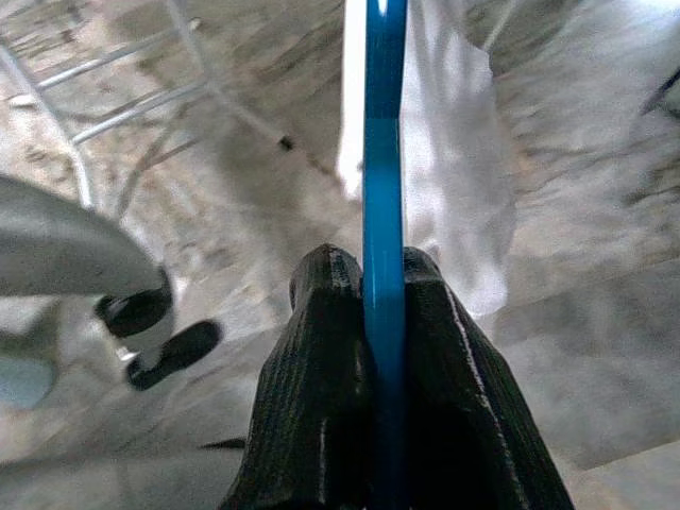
Of the surface at column 281, row 205 and the surface at column 381, row 410, the lower depth value goes to the surface at column 381, row 410.
Relative to the camera, the surface at column 394, row 447 sits at a depth of 6.1 cm.
The vector from the surface at column 291, row 89 to the surface at column 352, row 336 has a length of 109.8 cm.
The distance from the camera to the surface at column 323, row 64 comes out to 110.2 cm.
In the depth comparison of the surface at column 291, row 89 and the surface at column 347, row 337, the closer one is the surface at column 347, row 337.
The surface at column 352, row 336 lies at roughly 6.3 cm from the camera.
